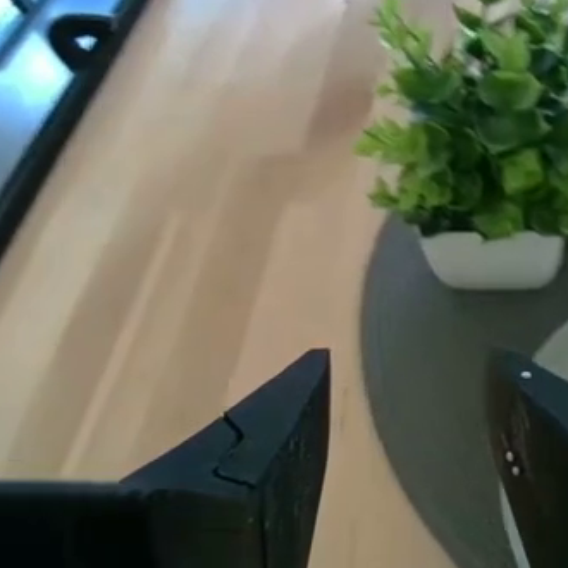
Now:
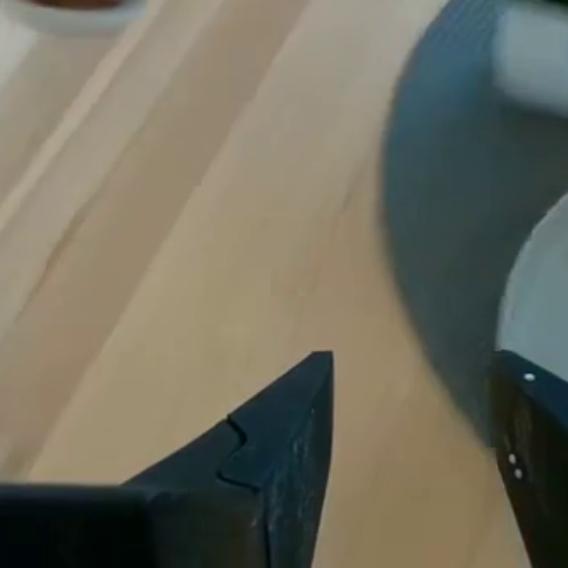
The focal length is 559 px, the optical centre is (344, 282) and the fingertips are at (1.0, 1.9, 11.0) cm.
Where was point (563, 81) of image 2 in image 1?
[492, 271]
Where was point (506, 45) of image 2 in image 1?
[432, 259]
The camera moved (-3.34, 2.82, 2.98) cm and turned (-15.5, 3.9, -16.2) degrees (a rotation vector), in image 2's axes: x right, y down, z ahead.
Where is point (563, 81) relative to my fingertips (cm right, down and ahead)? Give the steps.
Match in image 1: (492, 271)
Lens distortion: small
With the camera's turn undone = (492, 271) rotated by (15.5, -3.9, 16.2) degrees = (475, 157)
Shift in x = 475 - 563 = -88 px
Pixels from centre = 475 - 344 = 131 px
Depth = (focal length * move right - pixels from centre * move ahead) / shift = (559 * (-3.34) - 131 * 2.98) / (-88) = (-1867.06 - 390.38) / (-88) = -2257.44 / (-88) = 25.7 cm
Right of the camera = (x - centre x) * depth / focal length = (563 - 344) * 25.7 / 559 = 10.1 cm
Down from the camera = (y - centre y) * depth / focal length = (81 - 282) * 25.7 / 559 = -9.2 cm
Offset = (right, down, depth) - fingertips = (10.1, -9.2, 25.7) - (1.0, 1.9, 11.0) = (9.1, -11.1, 14.7) cm
Would closing now pinch that exact spot? no
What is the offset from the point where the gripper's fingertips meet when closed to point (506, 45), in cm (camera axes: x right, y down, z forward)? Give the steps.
Match in image 1: (432, 259)
Lens distortion: small
With the camera's turn undone = (432, 259) rotated by (15.5, -3.9, 16.2) degrees = (421, 127)
Shift in x = 421 - 506 = -85 px
Pixels from centre = 421 - 344 = 77 px
Depth = (focal length * move right - pixels from centre * move ahead) / shift = (559 * (-3.34) - 77 * 2.98) / (-85) = (-1867.06 - 229.46) / (-85) = -2096.52 / (-85) = 24.7 cm
Right of the camera = (x - centre x) * depth / focal length = (506 - 344) * 24.7 / 559 = 7.2 cm
Down from the camera = (y - centre y) * depth / focal length = (45 - 282) * 24.7 / 559 = -10.5 cm
Offset = (right, down, depth) - fingertips = (7.2, -10.5, 24.7) - (1.0, 1.9, 11.0) = (6.2, -12.4, 13.7) cm
Would closing now pinch that exact spot? no
